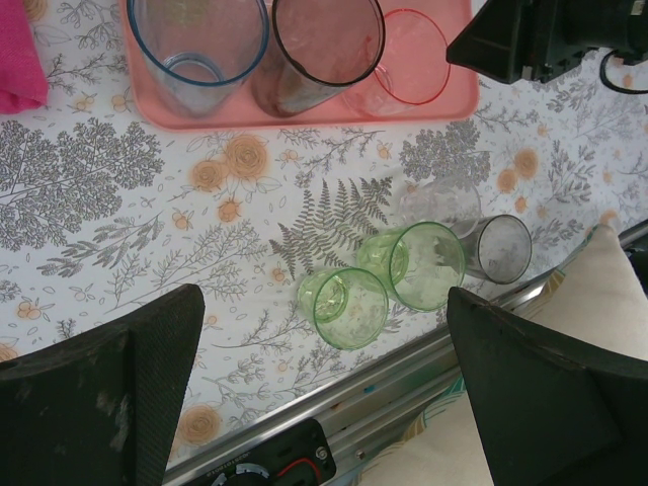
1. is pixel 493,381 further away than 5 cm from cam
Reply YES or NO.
YES.
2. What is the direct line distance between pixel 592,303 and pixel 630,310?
4.1 cm.
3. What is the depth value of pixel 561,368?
7.6 cm.
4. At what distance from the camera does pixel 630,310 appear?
41.8 cm.
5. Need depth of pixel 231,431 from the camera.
39.7 cm.
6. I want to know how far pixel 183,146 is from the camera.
37.2 cm.
